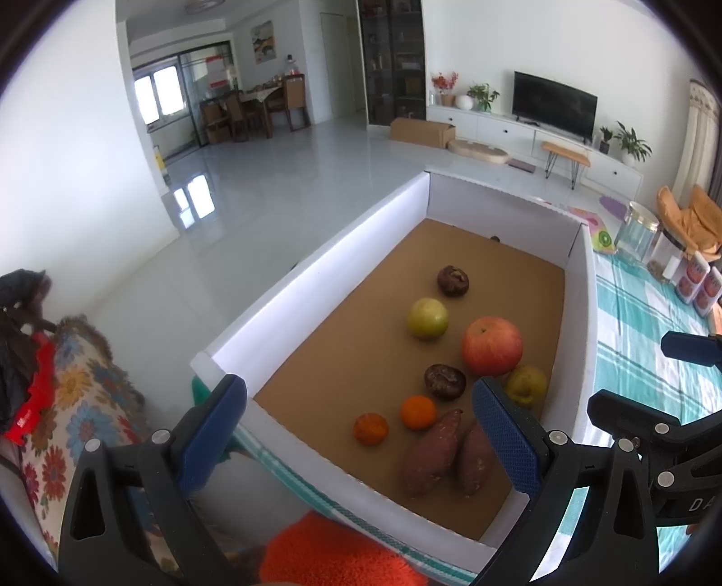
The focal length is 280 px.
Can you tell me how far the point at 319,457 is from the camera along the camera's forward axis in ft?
0.512

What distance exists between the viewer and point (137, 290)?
4.272 ft

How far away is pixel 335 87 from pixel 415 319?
4564 millimetres

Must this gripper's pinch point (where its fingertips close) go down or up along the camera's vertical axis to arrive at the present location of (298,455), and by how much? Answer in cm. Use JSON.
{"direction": "down", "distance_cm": 6.7}

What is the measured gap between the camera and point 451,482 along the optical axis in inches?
8.30

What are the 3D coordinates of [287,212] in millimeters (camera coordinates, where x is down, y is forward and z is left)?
(-562, 1714, 456)

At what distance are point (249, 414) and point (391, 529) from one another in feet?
0.409

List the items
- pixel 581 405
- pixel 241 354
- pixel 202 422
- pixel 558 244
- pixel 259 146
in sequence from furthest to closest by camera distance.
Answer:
pixel 259 146, pixel 558 244, pixel 241 354, pixel 581 405, pixel 202 422

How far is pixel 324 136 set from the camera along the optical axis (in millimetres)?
3056

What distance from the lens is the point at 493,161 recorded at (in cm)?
212.7

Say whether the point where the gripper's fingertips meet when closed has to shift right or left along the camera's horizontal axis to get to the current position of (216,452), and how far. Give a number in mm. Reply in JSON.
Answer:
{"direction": "left", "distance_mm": 45}

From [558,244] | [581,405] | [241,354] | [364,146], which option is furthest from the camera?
[364,146]

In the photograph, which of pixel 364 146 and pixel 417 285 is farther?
pixel 364 146

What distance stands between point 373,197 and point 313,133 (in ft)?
7.308

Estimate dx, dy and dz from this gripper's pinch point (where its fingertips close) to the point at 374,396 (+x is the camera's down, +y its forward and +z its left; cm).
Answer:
(7.0, 15.2, -1.8)

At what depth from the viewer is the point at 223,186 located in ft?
7.270

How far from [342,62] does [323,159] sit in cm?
234.1

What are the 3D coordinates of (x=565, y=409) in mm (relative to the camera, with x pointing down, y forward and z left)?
(98, 180, -183)

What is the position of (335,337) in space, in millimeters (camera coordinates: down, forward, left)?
(49, 339, 28)

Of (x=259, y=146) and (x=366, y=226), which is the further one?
(x=259, y=146)

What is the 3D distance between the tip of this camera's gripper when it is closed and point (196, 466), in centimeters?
8.6

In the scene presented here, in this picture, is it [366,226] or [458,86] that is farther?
[458,86]

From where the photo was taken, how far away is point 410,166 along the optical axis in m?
2.122

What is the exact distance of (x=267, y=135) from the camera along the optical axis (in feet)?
11.035

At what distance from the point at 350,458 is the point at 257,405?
11.6 cm

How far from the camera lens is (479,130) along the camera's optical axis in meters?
2.256

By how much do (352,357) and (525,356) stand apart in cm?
21.6
